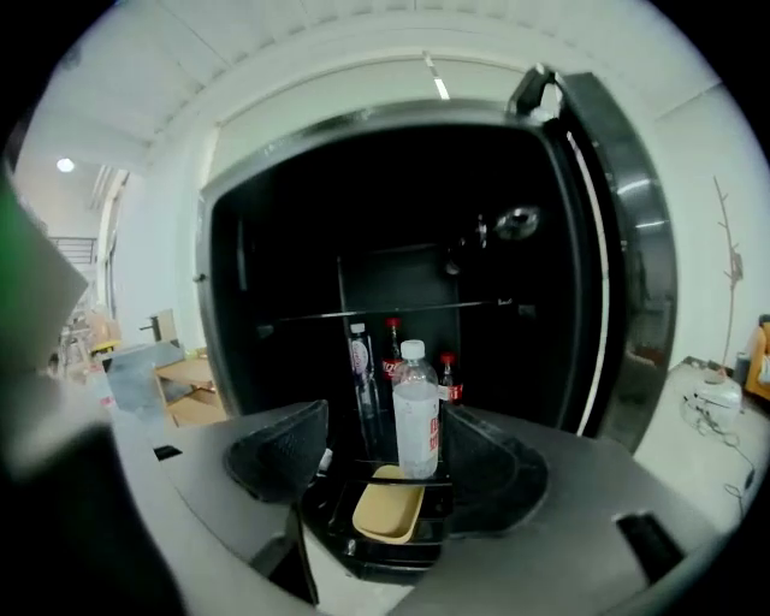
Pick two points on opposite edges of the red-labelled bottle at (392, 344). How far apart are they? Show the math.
Actual span ≈ 12.4 cm
Endpoints: (392, 318), (392, 377)
Apparent span = 377 - 318 = 59 px
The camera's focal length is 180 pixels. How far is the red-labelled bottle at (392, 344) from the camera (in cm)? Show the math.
Depth = focal length × actual span / apparent span = 180 × 12.4 / 59 = 37.8 cm
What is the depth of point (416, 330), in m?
0.41
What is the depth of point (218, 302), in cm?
15.0
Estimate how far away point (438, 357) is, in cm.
39.7
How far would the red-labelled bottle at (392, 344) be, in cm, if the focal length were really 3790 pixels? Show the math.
Depth = focal length × actual span / apparent span = 3790 × 12.4 / 59 = 796.5 cm
